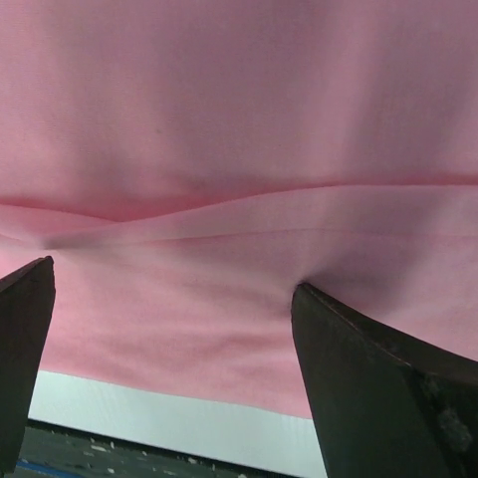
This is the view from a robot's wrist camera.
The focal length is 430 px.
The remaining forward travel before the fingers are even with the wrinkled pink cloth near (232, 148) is 0.019 meters.
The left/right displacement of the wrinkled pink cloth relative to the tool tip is 0.019 meters right.
